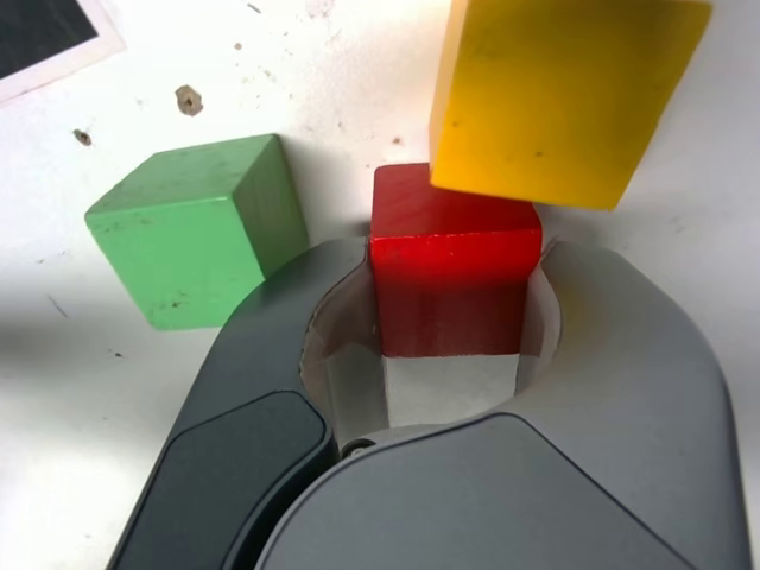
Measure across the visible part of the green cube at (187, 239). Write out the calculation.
Actual span: about 5.5 cm
Edge pixels: (123, 282), (290, 173)
Span in the image = sqrt((290 - 123)^2 + (282 - 173)^2) = 199 px
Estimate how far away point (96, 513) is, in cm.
30.8
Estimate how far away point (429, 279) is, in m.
0.112
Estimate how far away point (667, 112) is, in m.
0.123
